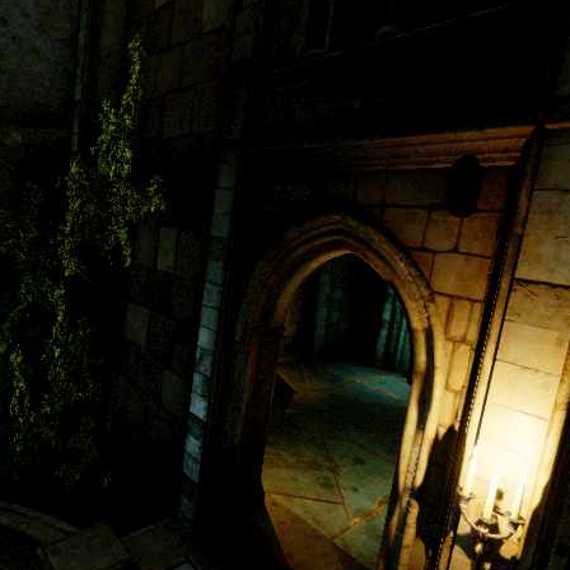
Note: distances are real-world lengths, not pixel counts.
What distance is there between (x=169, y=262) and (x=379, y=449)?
6.33 metres

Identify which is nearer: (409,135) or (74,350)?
(409,135)

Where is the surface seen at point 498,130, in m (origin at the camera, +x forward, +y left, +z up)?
(3.27, -1.62, 1.17)

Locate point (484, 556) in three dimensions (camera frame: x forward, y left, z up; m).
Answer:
(3.13, -1.52, -2.10)

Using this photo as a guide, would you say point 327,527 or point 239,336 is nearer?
point 239,336

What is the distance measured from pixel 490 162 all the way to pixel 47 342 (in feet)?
27.1

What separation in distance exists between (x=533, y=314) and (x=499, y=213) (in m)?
0.88

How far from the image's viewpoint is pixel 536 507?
2.97 m

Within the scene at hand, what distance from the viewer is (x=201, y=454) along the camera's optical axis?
18.5 ft

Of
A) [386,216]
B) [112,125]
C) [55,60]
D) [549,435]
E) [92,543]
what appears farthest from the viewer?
[55,60]

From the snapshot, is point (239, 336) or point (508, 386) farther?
point (239, 336)

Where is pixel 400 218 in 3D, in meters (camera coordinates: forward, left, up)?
(4.00, -1.09, 0.63)

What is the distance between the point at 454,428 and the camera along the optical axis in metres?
3.58

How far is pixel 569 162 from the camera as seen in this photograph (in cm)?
298

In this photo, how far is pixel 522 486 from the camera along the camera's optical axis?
288cm

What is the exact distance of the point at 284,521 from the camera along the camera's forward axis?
5.33 meters

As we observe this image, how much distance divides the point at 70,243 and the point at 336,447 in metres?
7.13

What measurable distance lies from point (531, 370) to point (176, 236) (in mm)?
5319

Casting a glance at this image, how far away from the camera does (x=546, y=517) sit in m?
3.01

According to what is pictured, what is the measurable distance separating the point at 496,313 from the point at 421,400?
43.4 inches

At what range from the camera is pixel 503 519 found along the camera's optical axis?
3.10m

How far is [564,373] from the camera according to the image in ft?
9.56

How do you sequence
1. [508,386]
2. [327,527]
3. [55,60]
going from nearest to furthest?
[508,386] → [327,527] → [55,60]
